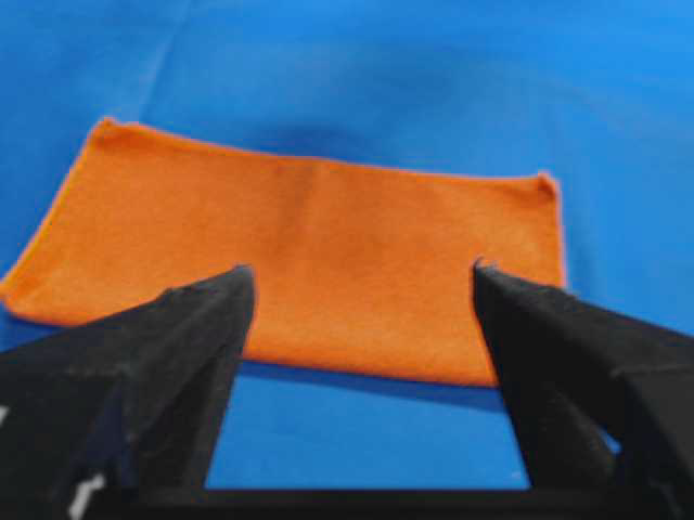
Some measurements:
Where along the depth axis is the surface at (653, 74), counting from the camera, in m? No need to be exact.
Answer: 0.53 meters or so.
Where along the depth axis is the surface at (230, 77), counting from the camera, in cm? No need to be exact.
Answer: 50 centimeters.
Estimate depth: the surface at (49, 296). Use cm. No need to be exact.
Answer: Approximately 37 centimeters.
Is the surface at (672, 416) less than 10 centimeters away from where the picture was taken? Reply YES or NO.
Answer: YES.
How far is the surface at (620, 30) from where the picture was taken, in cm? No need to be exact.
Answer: Estimated at 56 centimeters.
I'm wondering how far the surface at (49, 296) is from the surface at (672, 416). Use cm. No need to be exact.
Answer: approx 35 centimeters
